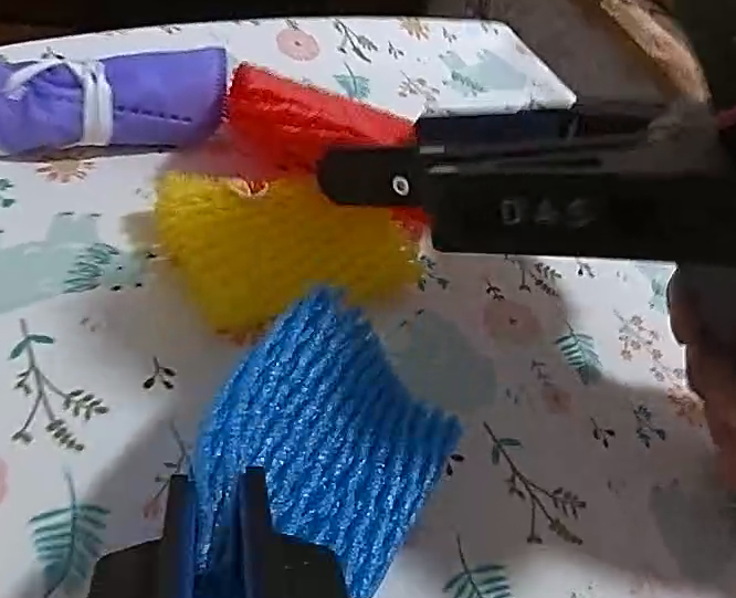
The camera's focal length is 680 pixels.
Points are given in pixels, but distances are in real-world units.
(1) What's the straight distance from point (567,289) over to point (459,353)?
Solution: 6.8 centimeters
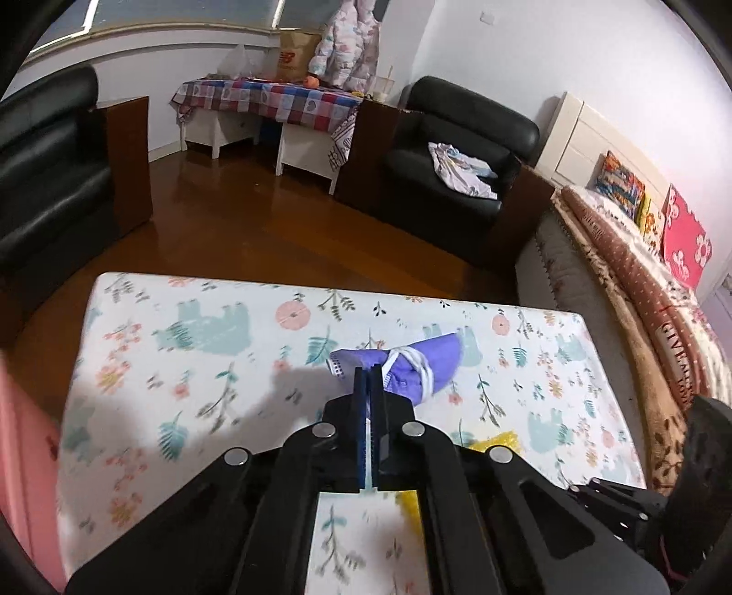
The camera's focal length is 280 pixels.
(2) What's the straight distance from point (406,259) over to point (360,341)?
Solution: 99.6 centimeters
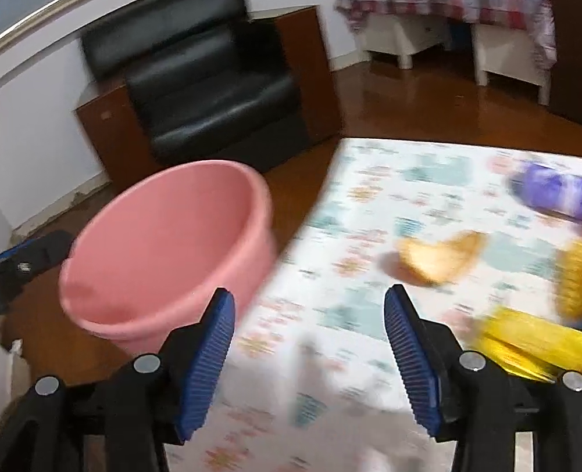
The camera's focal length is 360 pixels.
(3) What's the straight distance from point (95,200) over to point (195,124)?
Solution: 89.9 centimeters
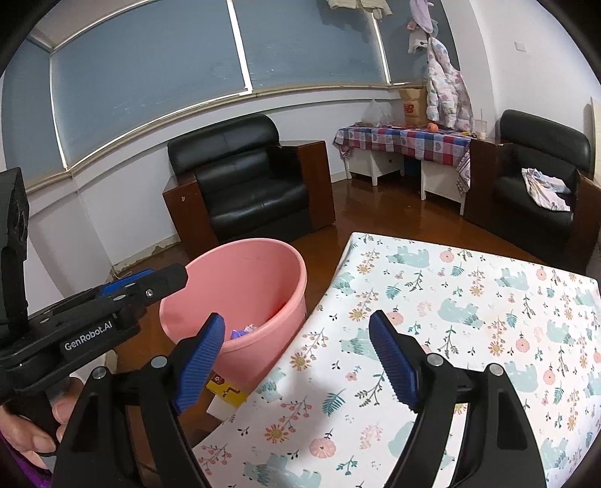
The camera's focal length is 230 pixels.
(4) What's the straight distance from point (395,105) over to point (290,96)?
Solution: 129.2 centimeters
